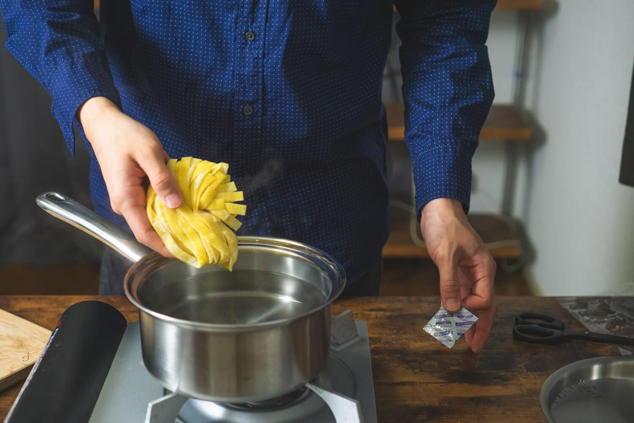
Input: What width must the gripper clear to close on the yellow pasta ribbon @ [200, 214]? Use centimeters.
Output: roughly 9.0 centimeters
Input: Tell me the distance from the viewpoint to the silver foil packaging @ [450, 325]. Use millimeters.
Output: roughly 916 millimeters
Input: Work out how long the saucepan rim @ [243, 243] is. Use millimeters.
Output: roughly 202 millimeters
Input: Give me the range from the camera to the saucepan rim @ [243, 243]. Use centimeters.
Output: roughly 90.2 centimeters
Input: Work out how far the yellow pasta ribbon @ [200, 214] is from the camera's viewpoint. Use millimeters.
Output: roughly 855 millimeters
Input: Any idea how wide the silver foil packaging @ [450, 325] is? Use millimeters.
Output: roughly 51 millimeters
